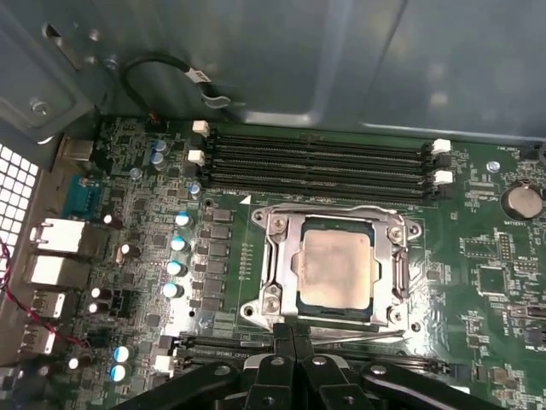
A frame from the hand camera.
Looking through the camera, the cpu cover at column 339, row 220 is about 20 centimeters away.
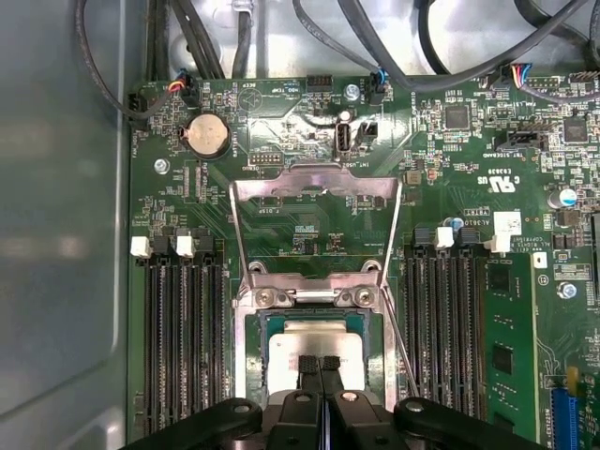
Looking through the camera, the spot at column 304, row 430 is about 9 centimeters away.
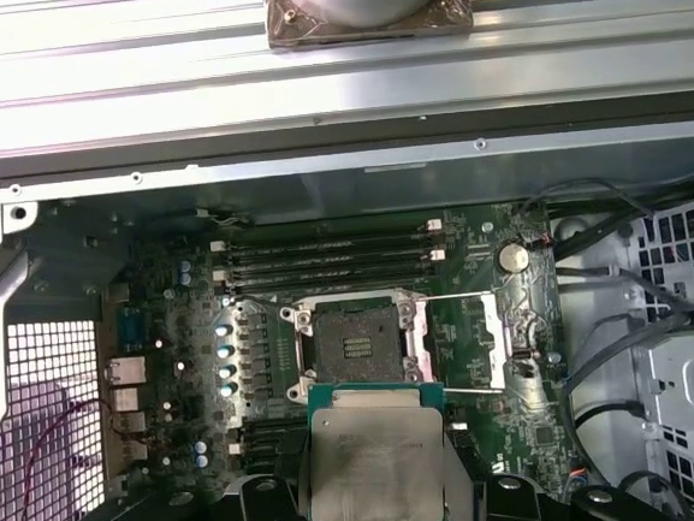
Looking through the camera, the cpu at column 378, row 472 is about 15 centimeters away.
